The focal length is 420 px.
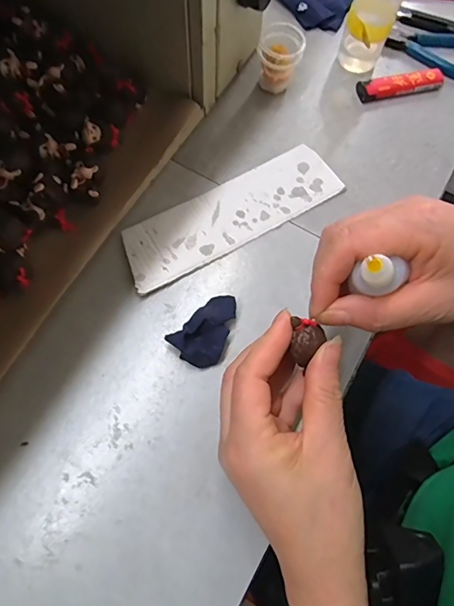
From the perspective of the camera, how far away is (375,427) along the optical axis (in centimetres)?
41.4

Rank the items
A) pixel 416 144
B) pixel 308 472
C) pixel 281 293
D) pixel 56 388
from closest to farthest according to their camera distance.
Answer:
pixel 308 472 < pixel 56 388 < pixel 281 293 < pixel 416 144

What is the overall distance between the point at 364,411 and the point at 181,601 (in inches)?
9.85

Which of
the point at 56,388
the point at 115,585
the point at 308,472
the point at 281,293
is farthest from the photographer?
the point at 281,293

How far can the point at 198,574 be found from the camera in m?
0.248

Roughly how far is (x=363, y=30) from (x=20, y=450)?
414mm

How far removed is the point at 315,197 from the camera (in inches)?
13.57

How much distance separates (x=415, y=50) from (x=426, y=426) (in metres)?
0.365

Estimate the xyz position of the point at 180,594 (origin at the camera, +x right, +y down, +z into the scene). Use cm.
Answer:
(-2.7, 16.7, 24.4)

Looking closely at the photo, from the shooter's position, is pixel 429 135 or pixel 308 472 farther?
pixel 429 135

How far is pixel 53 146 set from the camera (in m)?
0.320

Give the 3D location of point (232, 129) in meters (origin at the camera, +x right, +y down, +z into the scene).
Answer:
(0.005, -0.150, 0.367)

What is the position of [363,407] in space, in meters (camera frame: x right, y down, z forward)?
(0.136, 0.104, 0.425)

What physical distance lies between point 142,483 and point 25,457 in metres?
0.075

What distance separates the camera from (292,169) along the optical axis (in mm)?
352

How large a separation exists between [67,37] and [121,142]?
96 millimetres

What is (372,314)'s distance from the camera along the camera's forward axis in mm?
227

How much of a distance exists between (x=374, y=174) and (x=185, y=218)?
0.539 ft

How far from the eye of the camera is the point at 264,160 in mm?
359

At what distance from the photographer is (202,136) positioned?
364 mm

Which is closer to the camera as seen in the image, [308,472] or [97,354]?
[308,472]

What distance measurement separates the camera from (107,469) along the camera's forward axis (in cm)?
26.5
